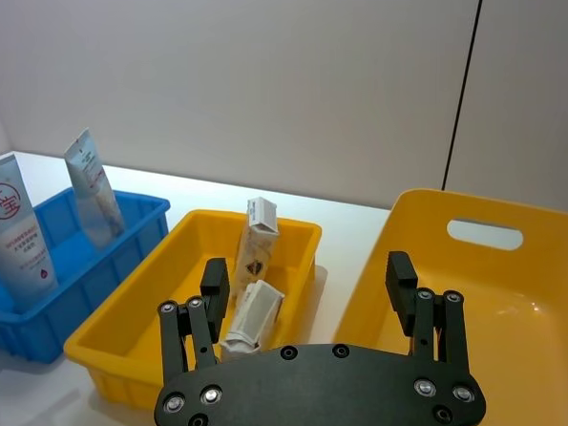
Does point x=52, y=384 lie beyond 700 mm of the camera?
Nope
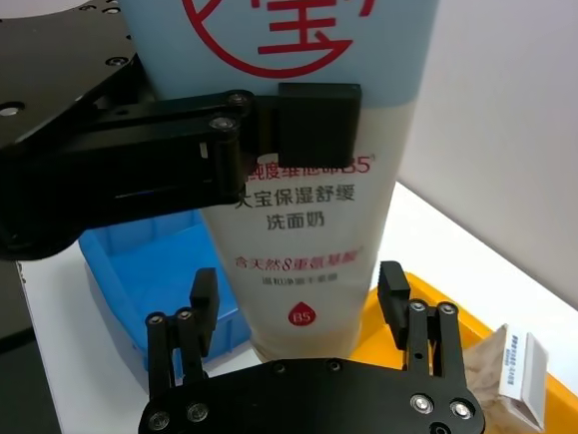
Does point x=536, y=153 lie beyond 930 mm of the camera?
Nope
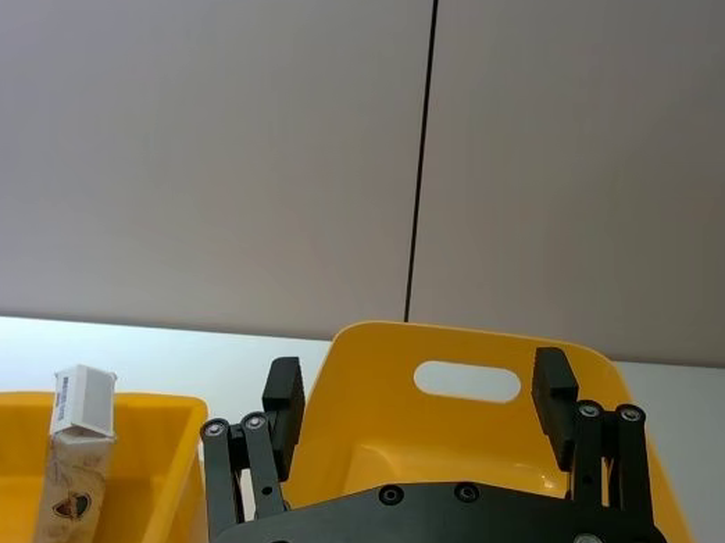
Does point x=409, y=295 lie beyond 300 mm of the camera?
Yep
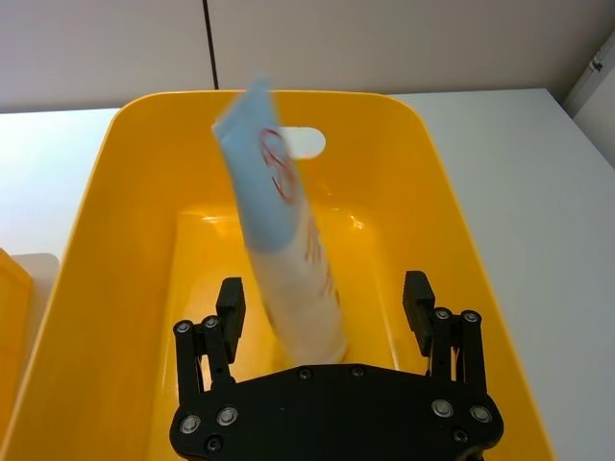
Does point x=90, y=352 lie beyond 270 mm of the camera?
Nope
